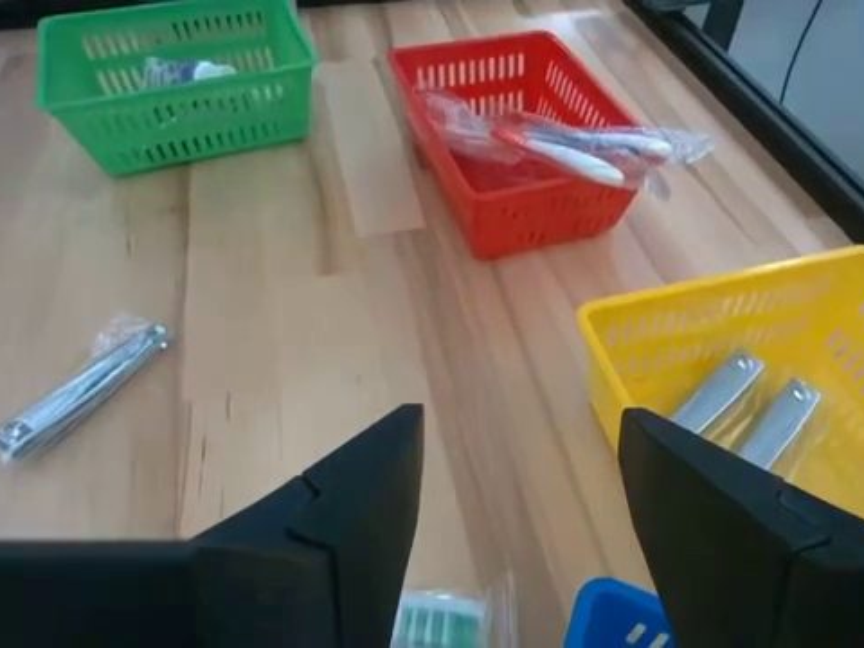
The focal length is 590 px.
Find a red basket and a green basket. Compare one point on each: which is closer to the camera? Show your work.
Red basket: at (510, 72), depth ≈ 39.4 cm
Green basket: at (143, 126), depth ≈ 33.9 cm
Compare the depths: 33.9 < 39.4
Answer: green basket
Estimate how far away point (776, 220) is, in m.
0.364
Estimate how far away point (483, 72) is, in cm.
38.8
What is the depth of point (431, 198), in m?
0.361
